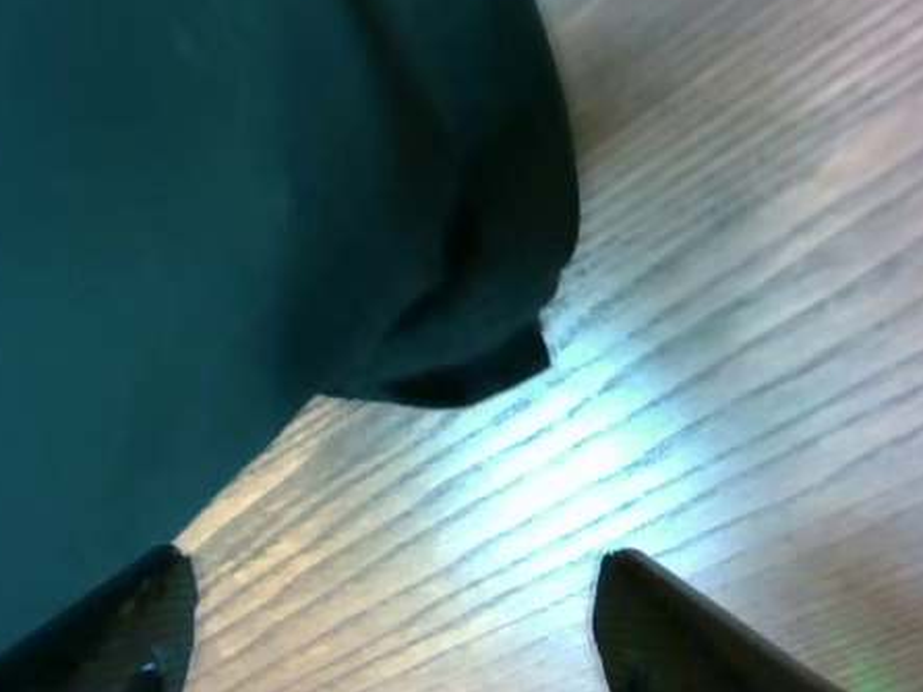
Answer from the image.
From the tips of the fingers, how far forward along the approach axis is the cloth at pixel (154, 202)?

Roughly 72 millimetres

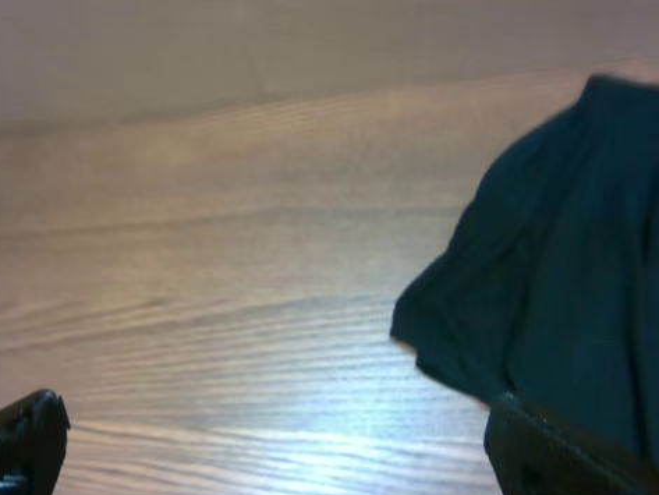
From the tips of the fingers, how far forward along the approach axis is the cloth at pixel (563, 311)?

Roughly 239 millimetres

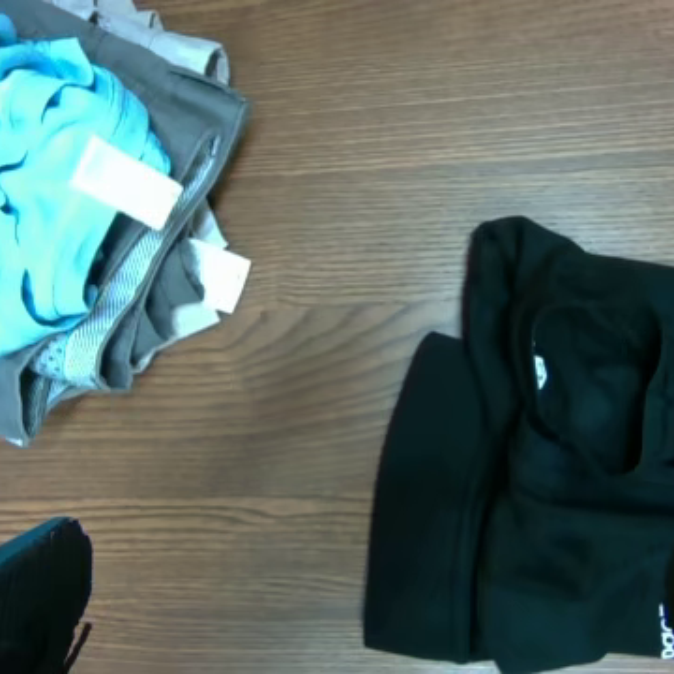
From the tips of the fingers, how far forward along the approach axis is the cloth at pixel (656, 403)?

Roughly 227 millimetres

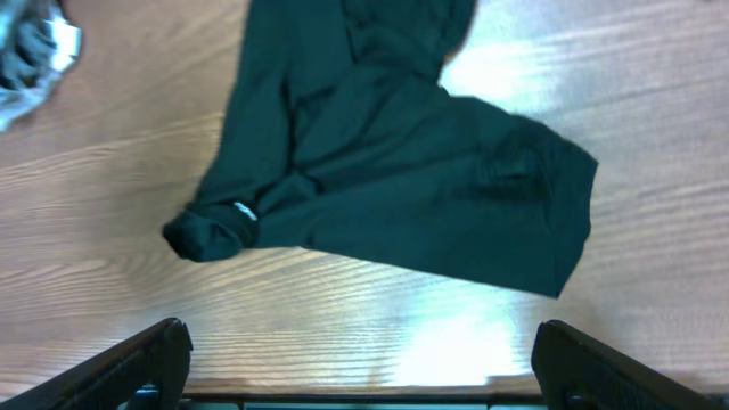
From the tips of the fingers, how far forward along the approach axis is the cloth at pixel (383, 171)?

Roughly 304 millimetres

